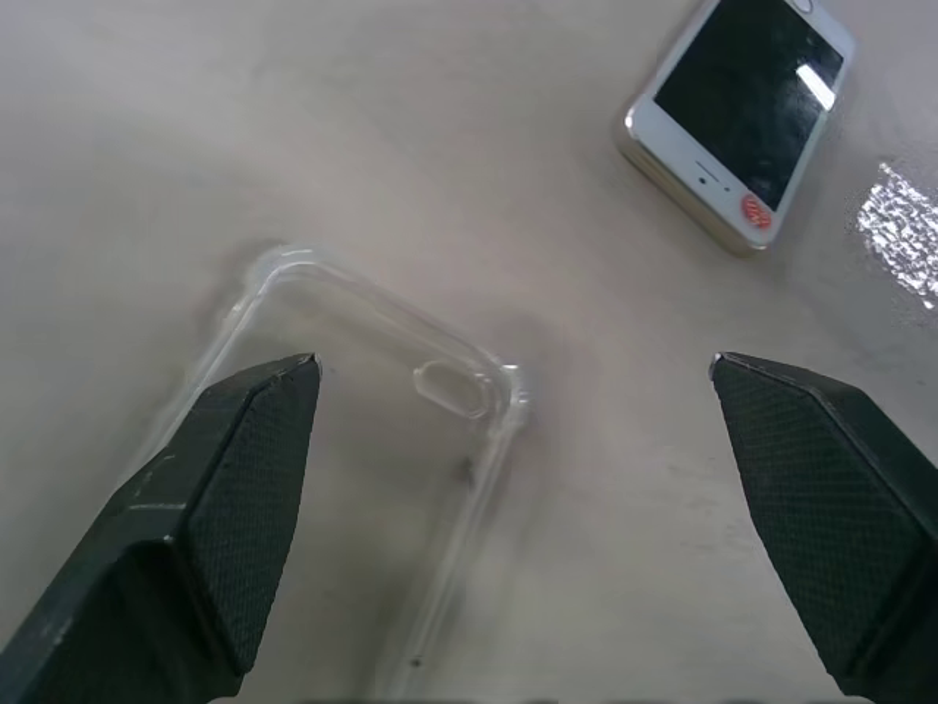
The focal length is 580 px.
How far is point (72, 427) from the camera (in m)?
0.099
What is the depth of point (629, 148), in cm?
16.4
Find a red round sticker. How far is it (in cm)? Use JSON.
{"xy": [759, 219], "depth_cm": 17.5}
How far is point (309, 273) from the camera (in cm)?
12.3
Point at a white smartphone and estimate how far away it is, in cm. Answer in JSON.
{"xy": [724, 125], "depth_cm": 17.5}
